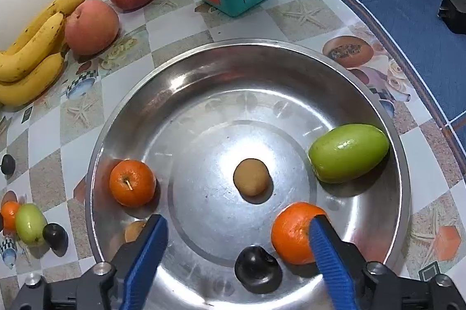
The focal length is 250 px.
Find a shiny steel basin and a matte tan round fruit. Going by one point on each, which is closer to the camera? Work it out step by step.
Shiny steel basin: at (224, 103), depth: about 20.6 cm
Matte tan round fruit: at (252, 178), depth: about 16.3 cm
Depths: 16.3 < 20.6
Answer: matte tan round fruit
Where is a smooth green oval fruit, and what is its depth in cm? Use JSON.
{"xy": [350, 150], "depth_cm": 14.3}
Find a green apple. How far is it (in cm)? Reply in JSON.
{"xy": [31, 222], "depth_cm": 17.6}
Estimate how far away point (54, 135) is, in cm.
23.3
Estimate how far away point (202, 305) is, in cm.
15.7
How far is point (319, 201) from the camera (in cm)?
17.1
